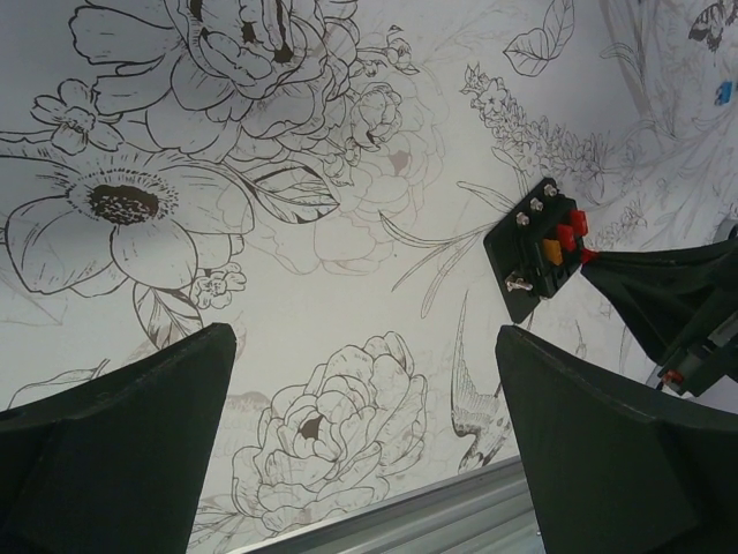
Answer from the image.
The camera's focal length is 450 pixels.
Moving straight along its axis, the tool tip reaches the level of the thin red fuse at pixel (578, 218) after 140 millimetres.
Depth-wise, along the approach, the yellow fuse at pixel (551, 247) lies in front of the fingers by 119 millimetres.
To reach the yellow fuse at pixel (551, 247), the hand has to go right.
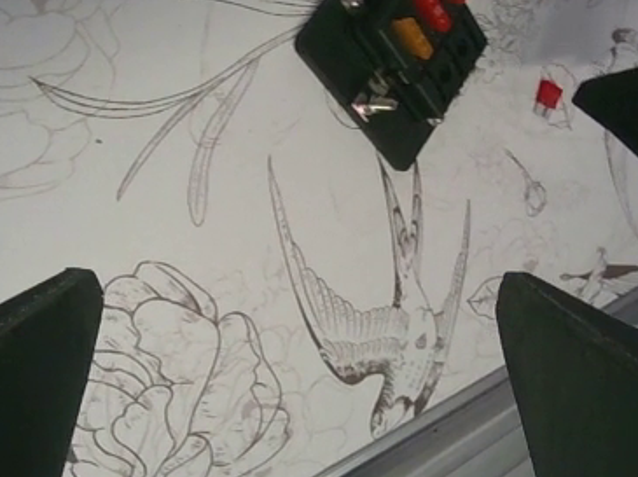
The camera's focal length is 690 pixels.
Moving straight along its axis, the tool tip reaches the level of the yellow fuse after 140 millimetres.
To reach the yellow fuse, the hand has to go right.
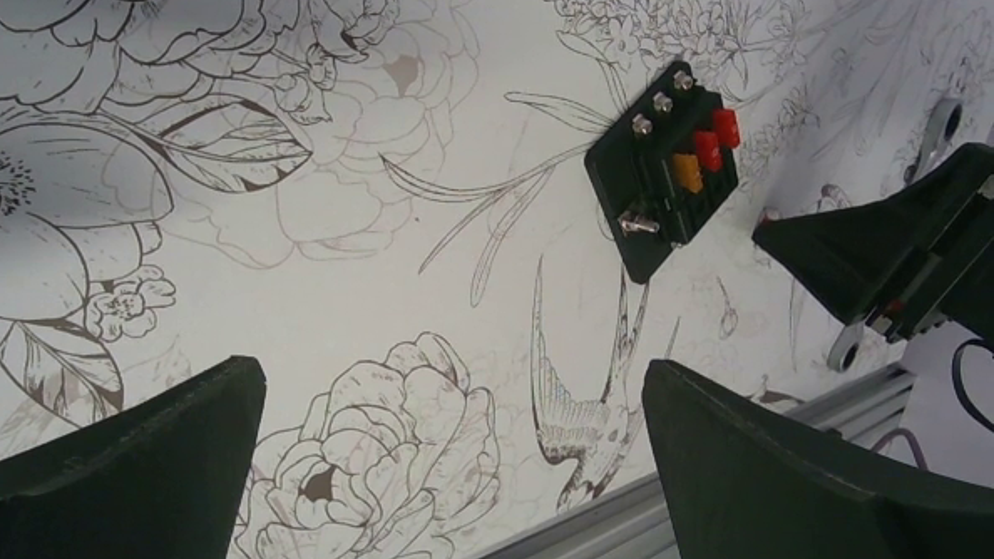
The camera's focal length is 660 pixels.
Moving straight along its axis, the tool tip reaches the level of the small red fuse at pixel (723, 121) after 160 millimetres.
To reach the small red fuse at pixel (723, 121), the hand has to go right.
